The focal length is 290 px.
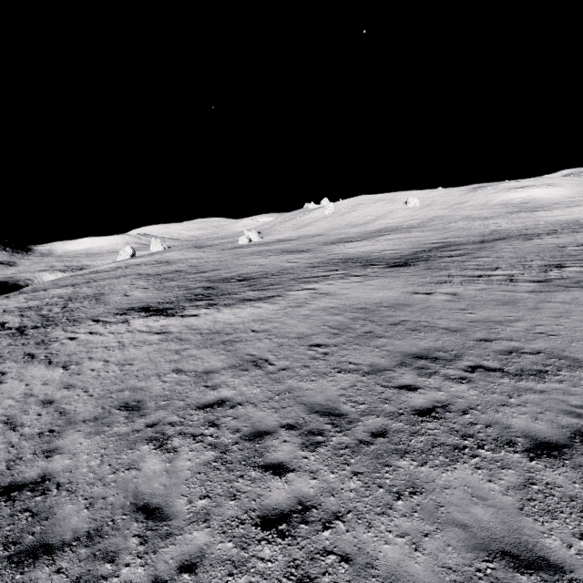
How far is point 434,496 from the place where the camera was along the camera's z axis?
4.86m

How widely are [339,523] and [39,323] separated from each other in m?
25.0

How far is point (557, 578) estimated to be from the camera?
3.64 meters

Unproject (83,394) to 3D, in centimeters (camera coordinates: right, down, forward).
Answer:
(-706, 351, 988)

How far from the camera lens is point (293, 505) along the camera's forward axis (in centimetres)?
505

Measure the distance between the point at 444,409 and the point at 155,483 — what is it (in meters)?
6.55

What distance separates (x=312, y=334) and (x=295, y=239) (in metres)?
56.9

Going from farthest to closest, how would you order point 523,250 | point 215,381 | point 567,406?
1. point 523,250
2. point 215,381
3. point 567,406

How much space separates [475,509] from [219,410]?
19.5 feet

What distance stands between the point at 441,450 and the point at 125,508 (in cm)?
612

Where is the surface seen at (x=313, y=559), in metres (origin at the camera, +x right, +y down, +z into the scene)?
(0.32, 3.86, 4.20)

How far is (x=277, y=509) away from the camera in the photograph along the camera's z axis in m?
5.00

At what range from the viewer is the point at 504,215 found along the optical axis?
2005 inches

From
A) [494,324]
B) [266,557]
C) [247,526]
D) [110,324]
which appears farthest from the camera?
[110,324]

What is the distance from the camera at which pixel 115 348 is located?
14000mm

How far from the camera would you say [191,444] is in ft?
22.5

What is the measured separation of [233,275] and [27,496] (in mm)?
26595

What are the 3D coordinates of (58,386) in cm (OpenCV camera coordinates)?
(-857, 351, 1073)

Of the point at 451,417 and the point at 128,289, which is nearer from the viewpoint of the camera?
the point at 451,417

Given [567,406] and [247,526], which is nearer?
[247,526]

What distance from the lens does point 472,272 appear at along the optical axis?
63.2 feet

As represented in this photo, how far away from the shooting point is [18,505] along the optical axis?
5793mm
